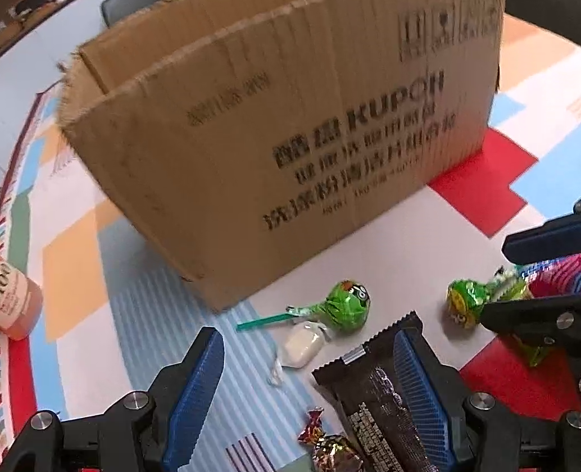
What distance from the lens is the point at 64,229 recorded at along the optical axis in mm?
323

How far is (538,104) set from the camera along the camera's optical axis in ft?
0.859

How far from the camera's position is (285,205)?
0.570 feet

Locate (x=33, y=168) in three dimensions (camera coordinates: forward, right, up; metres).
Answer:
(0.454, -0.432, 0.115)

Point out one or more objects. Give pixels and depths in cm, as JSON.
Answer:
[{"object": "white candy", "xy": [302, 345], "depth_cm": 18.1}, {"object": "green lollipop", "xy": [341, 305], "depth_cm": 17.4}, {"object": "foil candy", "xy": [335, 460], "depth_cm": 13.7}, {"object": "open cardboard box", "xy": [290, 100], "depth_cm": 13.1}, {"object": "dark brown bar", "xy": [391, 443], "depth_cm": 13.5}, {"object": "pink packet", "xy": [571, 277], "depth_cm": 14.3}]

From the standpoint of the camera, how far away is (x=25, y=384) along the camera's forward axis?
8.62 inches

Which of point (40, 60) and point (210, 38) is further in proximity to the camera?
point (40, 60)

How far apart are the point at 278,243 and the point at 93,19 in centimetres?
192.9

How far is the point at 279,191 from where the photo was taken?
165mm

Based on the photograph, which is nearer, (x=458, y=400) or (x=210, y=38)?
(x=458, y=400)

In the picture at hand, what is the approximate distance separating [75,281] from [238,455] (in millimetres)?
219

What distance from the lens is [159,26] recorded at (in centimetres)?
20.0

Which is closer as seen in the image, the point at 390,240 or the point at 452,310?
the point at 452,310

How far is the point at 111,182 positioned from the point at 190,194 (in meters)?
0.035

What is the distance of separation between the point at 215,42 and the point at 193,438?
0.395ft

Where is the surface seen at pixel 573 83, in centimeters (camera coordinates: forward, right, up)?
(27.2, 32.7, 18.4)

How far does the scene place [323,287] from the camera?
0.209 meters

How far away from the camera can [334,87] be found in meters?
0.137
